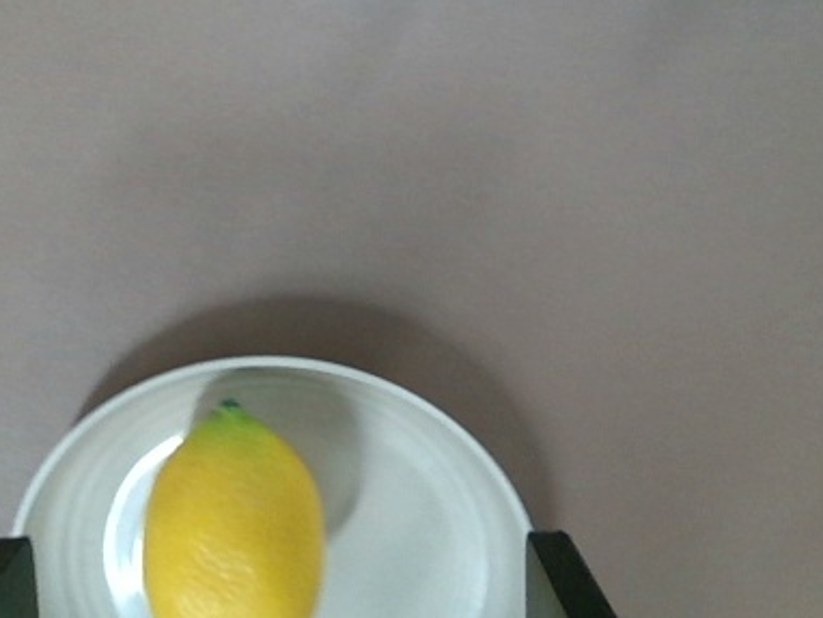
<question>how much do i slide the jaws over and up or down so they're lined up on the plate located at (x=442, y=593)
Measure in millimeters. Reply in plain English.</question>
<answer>For a straight-on approach to the plate, shift the end effector 53 mm to the right and 94 mm down.</answer>
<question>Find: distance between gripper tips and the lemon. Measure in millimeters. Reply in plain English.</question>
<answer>Distance from the fingertips to the lemon: 109 mm.</answer>
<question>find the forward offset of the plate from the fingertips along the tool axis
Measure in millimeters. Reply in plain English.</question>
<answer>The forward offset of the plate from the gripper's fingertips along the tool axis is 147 mm.</answer>
